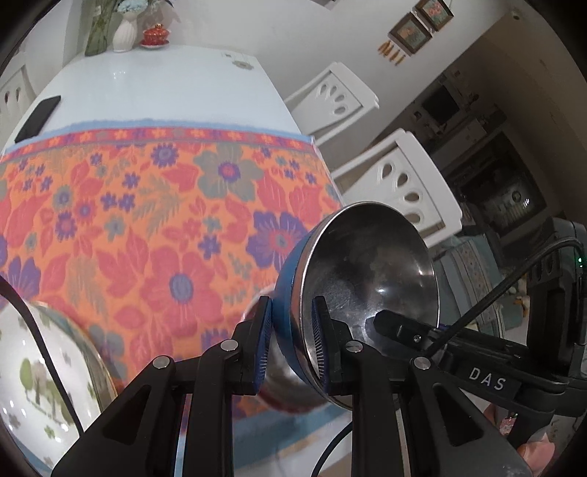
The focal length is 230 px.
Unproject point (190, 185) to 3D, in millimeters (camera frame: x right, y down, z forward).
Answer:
(-152, -90, 309)

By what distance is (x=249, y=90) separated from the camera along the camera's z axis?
1.800 feet

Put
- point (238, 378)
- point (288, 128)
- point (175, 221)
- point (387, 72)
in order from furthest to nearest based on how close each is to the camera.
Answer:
1. point (387, 72)
2. point (288, 128)
3. point (175, 221)
4. point (238, 378)

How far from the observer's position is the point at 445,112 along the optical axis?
9.977 feet

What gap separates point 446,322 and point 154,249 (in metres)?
2.140

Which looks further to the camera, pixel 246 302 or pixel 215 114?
pixel 215 114

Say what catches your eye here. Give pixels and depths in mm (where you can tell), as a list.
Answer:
- white table (158, 81): 392 mm
- floral cloth (147, 206): 260 mm
- black phone (39, 117)

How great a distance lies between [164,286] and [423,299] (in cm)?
26.3

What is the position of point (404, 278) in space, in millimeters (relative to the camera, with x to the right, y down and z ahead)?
(86, 25, 156)

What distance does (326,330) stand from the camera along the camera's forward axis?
0.088 meters

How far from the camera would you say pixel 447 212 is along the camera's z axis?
1.686 ft

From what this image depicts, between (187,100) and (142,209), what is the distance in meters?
0.324

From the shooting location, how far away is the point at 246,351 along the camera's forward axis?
75 mm

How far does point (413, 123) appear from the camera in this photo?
3309 millimetres

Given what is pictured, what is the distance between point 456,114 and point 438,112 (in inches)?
25.48

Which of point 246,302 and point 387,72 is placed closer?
point 246,302

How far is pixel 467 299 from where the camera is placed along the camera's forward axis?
4.547ft

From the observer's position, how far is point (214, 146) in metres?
0.364
